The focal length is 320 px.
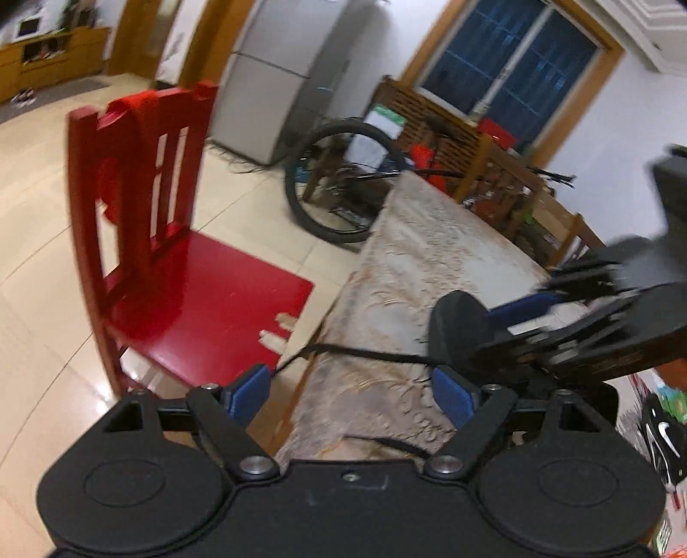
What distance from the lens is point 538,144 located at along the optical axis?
2051 millimetres

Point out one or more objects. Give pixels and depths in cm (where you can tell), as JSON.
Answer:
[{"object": "shoe", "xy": [665, 443]}, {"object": "red chair", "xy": [171, 240], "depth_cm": 70.8}, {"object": "patterned counter", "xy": [413, 257], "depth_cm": 47.2}]

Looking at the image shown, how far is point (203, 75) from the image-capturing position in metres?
2.374

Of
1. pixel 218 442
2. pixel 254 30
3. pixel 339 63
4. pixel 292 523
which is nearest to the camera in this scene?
pixel 292 523

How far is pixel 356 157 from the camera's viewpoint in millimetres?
1817

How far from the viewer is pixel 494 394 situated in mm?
97

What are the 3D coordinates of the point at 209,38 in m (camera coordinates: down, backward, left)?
(-2.159, -2.104, 1.203)

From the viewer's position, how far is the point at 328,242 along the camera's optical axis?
1.744 m

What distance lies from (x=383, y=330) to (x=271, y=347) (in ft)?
1.291

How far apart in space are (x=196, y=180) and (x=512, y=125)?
7.813 feet

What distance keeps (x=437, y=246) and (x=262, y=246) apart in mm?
1117

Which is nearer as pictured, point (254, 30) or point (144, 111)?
point (144, 111)

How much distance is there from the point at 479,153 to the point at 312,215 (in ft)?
3.299

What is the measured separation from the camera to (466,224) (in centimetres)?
71.9

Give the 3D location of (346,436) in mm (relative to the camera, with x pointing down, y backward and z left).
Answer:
(121, -229, -2)

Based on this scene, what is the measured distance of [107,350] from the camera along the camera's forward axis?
57.5 centimetres

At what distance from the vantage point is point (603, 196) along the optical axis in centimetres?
153.6
